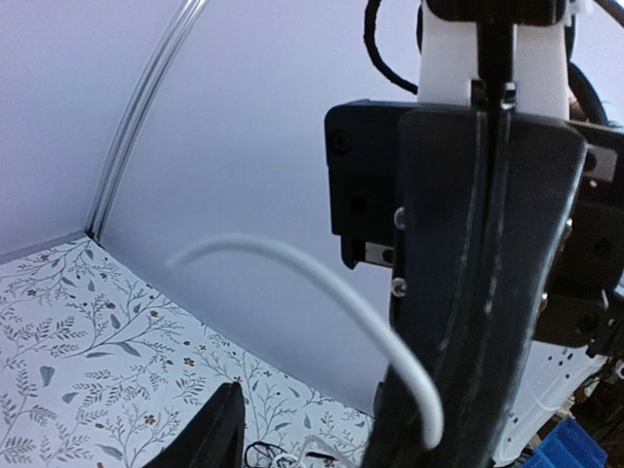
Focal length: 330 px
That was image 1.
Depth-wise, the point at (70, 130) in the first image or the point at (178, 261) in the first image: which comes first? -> the point at (70, 130) in the first image
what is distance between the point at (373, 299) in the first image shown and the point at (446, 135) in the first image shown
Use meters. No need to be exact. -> 0.51 m
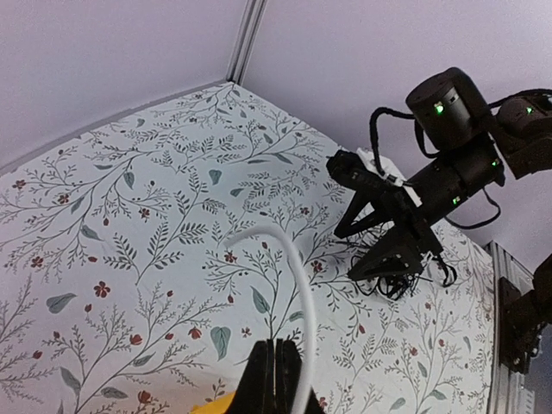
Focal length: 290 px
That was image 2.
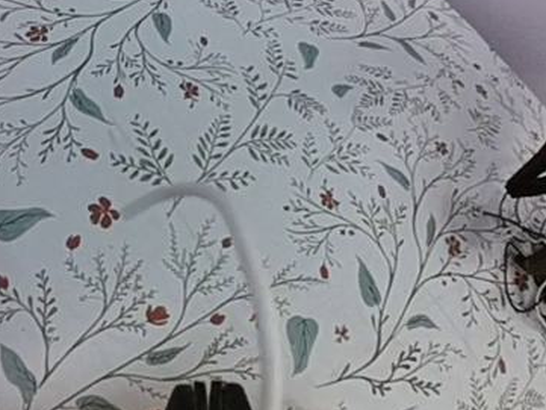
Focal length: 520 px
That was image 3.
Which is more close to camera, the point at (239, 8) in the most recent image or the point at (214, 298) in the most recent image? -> the point at (214, 298) in the most recent image
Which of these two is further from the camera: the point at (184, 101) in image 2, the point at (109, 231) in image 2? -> the point at (184, 101) in image 2
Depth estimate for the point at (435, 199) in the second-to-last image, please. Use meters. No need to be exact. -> 0.26 m
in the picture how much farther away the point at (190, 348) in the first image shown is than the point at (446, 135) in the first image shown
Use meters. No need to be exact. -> 0.40 m
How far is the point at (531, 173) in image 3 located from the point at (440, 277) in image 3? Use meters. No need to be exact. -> 0.10 m
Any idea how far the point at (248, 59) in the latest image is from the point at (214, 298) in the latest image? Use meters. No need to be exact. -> 0.18 m
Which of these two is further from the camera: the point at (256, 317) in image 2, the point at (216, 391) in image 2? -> the point at (256, 317) in image 2
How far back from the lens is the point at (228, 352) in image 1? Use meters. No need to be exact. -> 0.51 m
